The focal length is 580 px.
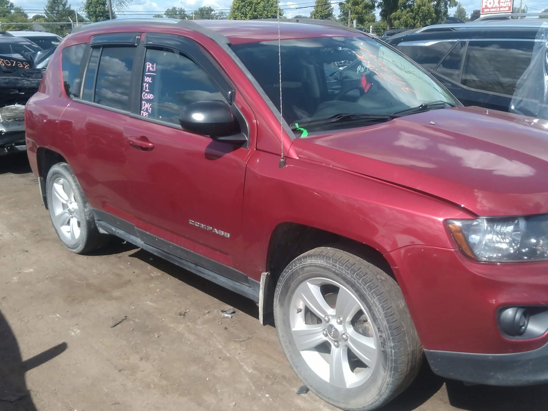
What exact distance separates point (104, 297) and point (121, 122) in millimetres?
1315

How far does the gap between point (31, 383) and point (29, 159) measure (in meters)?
2.57

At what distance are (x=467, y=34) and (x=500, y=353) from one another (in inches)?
161

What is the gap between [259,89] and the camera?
3249 millimetres

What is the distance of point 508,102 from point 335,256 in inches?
124

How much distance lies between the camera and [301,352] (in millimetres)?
3109

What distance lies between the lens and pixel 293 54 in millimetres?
3620

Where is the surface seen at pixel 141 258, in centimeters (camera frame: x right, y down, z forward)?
(-115, 46, 517)

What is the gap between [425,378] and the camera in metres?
3.26

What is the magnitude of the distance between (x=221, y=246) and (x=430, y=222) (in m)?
1.45

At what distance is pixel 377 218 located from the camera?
2.53 metres

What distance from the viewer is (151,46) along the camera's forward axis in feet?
12.9

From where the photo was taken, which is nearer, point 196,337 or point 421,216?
point 421,216

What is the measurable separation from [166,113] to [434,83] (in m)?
1.93

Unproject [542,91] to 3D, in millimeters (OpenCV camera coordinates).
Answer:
(2372, -1009, 4965)

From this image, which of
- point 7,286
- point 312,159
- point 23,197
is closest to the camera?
point 312,159

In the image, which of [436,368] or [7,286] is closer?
[436,368]

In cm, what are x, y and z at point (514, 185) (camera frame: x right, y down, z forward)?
(103, -9, 241)

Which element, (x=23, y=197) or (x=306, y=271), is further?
(x=23, y=197)

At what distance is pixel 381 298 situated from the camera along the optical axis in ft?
8.46

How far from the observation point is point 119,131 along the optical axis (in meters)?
4.07

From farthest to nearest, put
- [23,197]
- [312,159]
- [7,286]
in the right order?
[23,197] → [7,286] → [312,159]

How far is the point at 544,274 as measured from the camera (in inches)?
90.3
